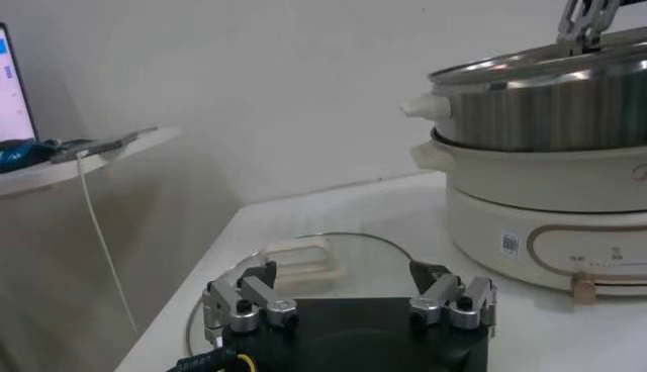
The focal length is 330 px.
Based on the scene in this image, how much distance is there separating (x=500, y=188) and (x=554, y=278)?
3.73 inches

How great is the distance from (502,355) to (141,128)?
795 millimetres

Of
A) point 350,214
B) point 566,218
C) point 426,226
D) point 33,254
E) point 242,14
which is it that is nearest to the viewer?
point 566,218

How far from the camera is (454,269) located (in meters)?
0.393

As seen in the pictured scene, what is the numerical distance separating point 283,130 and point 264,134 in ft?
0.146

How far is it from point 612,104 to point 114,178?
91.1 cm

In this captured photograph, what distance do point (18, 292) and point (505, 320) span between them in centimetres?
123.4

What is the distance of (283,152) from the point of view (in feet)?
2.467

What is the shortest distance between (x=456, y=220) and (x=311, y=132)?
419mm

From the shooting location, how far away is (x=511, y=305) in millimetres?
319

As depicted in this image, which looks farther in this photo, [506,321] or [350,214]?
[350,214]

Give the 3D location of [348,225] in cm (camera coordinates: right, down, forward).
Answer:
(4.2, 5.9, 57.1)

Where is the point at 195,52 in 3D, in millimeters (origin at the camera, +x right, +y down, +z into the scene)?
(-268, -292, 695)

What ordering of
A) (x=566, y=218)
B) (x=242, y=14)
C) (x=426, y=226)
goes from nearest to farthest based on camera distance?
(x=566, y=218) < (x=426, y=226) < (x=242, y=14)

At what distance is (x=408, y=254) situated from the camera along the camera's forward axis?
17.63 inches

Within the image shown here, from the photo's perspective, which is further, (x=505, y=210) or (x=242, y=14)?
(x=242, y=14)

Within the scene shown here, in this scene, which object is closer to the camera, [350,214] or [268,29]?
[350,214]

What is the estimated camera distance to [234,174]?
778 mm

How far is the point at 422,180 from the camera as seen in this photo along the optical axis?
70.2 cm

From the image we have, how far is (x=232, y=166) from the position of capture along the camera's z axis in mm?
772

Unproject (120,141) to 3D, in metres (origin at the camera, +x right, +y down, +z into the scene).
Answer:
(-0.273, -0.068, 0.446)

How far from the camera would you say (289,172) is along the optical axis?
766 millimetres

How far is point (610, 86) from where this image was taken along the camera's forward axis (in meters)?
0.239
